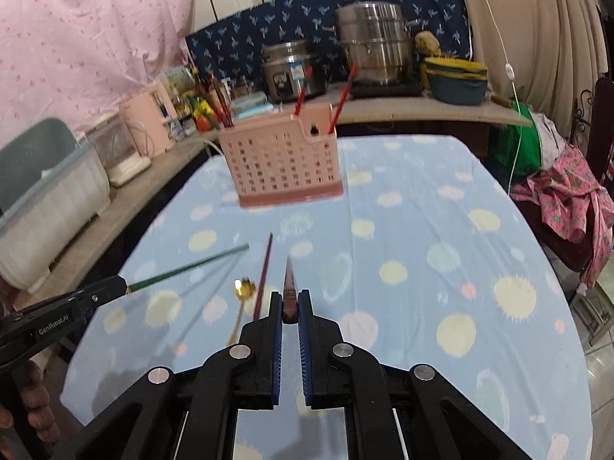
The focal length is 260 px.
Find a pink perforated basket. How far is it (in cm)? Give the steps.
Position in the image: (281, 158)
Opposite edges: (227, 163), (337, 147)
Span in the image = sqrt((337 - 227)^2 + (163 - 147)^2) = 111 px
Real span: about 18.1 cm
Distance = focal length * real span / span in the image = 260 * 18.1 / 111 = 42.4 cm
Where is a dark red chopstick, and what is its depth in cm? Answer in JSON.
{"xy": [264, 271], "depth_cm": 34.2}
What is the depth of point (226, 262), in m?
0.371
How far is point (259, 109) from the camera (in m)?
0.838
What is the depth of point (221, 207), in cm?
48.9
